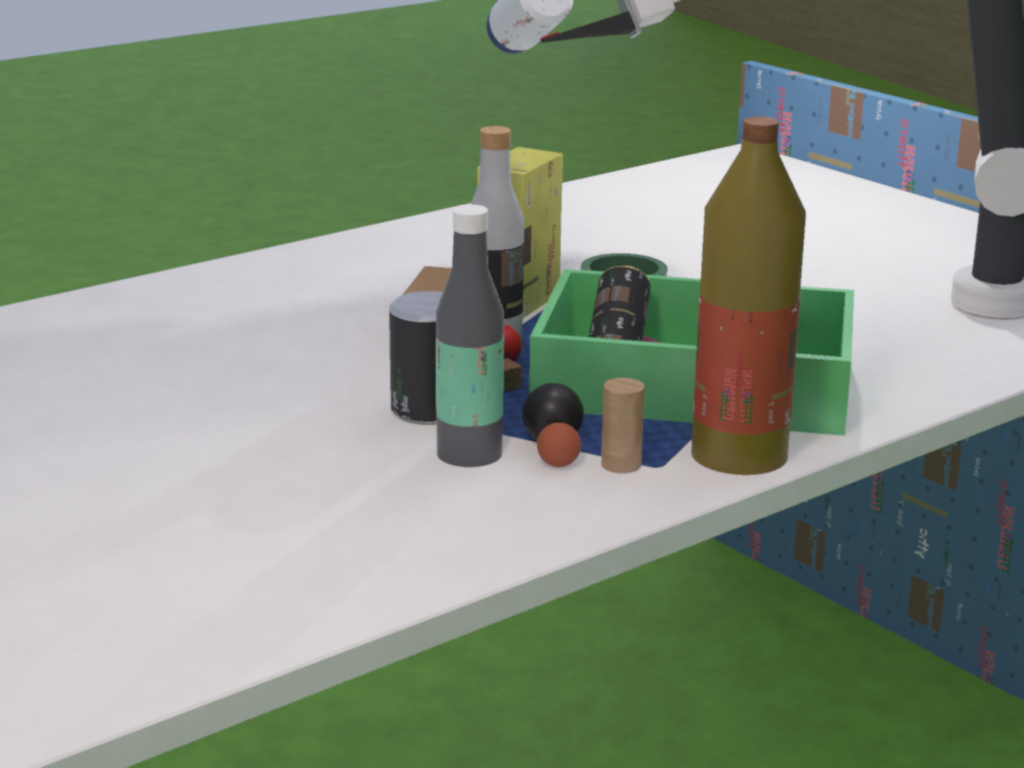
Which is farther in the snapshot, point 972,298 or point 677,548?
point 972,298

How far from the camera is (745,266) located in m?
1.532

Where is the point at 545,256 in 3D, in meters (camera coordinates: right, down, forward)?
(0.037, -0.140, 1.984)

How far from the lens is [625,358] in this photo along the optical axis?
169.8cm

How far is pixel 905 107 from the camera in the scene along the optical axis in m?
2.396

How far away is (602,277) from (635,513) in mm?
358

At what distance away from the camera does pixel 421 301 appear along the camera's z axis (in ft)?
5.547

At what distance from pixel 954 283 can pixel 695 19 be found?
497.5 centimetres

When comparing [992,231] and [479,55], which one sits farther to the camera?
[479,55]

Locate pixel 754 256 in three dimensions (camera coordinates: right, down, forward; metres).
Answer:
(0.205, -0.108, 1.527)

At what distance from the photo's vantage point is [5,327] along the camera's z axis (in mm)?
1923

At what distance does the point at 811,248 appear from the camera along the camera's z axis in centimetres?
220.1

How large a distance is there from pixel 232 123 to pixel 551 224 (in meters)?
3.489

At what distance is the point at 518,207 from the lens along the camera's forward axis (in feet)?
5.987

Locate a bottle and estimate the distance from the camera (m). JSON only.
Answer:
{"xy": [748, 310], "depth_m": 1.546}

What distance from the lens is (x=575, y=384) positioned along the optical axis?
5.635ft

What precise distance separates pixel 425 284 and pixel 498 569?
529 mm

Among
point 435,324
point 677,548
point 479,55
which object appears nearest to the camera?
point 677,548
